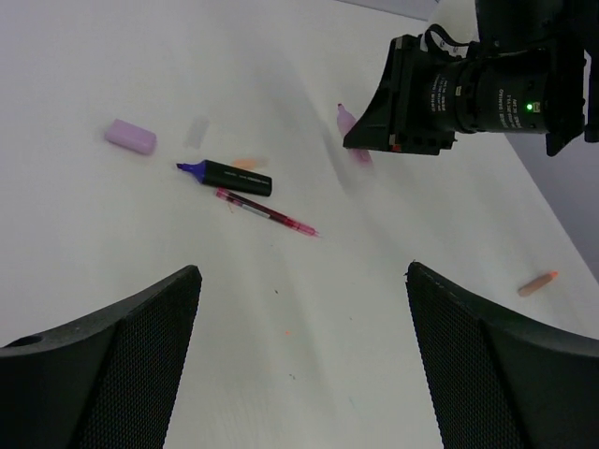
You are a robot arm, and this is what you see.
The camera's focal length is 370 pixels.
Starting from the centre of the picture, which direction leads away from the small purple cap at <125, 135>, right or left?
right
Where should a robot be, right or left of the small purple cap at <125, 135>, to push it away from the side edge of the picture it's nearest?
left
